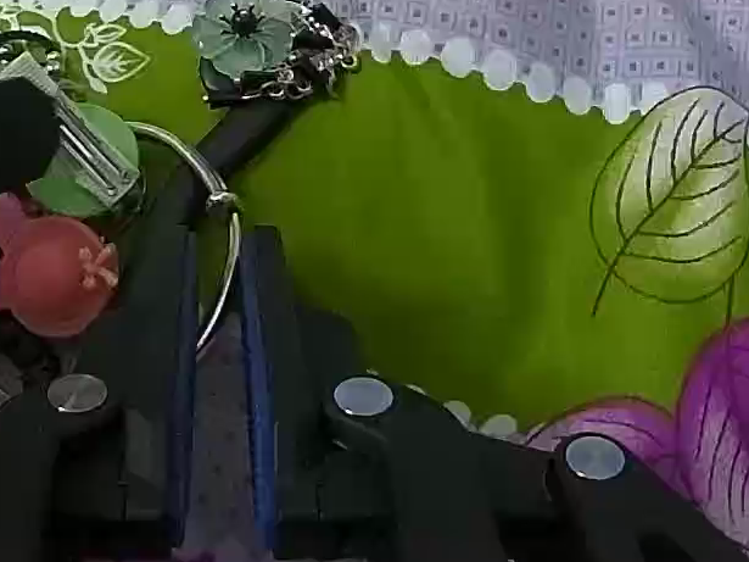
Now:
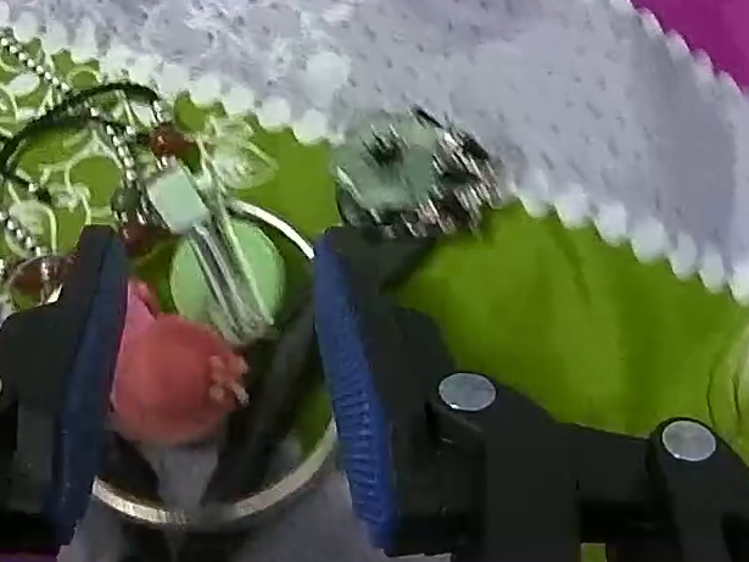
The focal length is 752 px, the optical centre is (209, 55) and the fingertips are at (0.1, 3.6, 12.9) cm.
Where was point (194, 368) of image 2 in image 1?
[65, 263]
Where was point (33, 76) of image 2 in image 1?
out of view
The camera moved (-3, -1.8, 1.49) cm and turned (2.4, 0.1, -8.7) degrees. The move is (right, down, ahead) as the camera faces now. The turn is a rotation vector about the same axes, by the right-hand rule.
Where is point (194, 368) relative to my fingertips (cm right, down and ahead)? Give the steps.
Same point in image 1: (65, 263)
Lens distortion: noticeable, but triangulation still works here
With the camera's turn undone = (65, 263) rotated by (-2.4, -0.1, 8.7) degrees = (29, 273)
Shift in x = 29 − 194 = -165 px
Pixels from centre = 29 − 209 = -180 px
Depth = (focal length × move right − pixels from centre × move ahead) / shift = (752 × (-3) − (-180) × 1.49) / (-165) = (-2256 − (-268.2)) / (-165) = -1987.8 / (-165) = 12.0 cm
Right of the camera ≈ -0.3 cm
Down from the camera ≈ 5.4 cm
From the fingertips = (right, down, depth) − fingertips = (-0.3, 5.4, 12.0) − (0.1, 3.6, 12.9) = (-0.4, 1.8, -0.9) cm
Between the fingers? maybe
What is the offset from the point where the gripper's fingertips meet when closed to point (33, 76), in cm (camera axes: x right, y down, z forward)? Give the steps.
Same point in image 1: out of view, so can't triangulate
Depth by eye ≈ 19.0 cm
Right of the camera = (x − centre x) × depth / focal length = (33 − 209) × 19.0 / 752 = -4.4 cm
Down from the camera = (y − centre y) × depth / focal length = (76 − 55) × 19.0 / 752 = 0.5 cm
From the fingertips = (right, down, depth) − fingertips = (-4.4, 0.5, 19.0) − (0.1, 3.6, 12.9) = (-4.5, -3.1, 6.1) cm
Between the fingers? no
